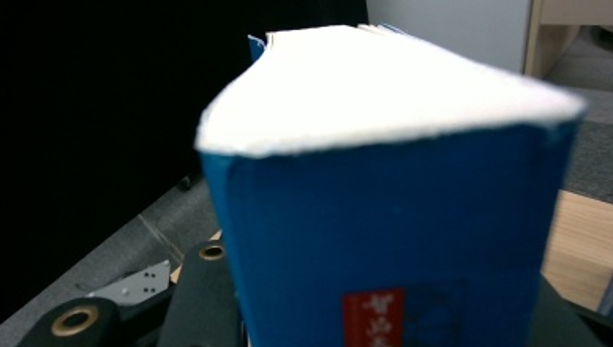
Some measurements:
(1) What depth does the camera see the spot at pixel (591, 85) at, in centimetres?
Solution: 138.9 cm
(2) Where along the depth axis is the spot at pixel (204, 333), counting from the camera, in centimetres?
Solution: 6.1 cm
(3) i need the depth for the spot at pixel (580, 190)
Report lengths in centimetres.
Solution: 107.1 cm
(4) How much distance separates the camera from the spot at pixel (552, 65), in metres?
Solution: 1.535 m
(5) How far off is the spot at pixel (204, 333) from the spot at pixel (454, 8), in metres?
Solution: 1.592 m
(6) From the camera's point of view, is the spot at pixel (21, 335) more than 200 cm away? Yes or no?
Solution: no
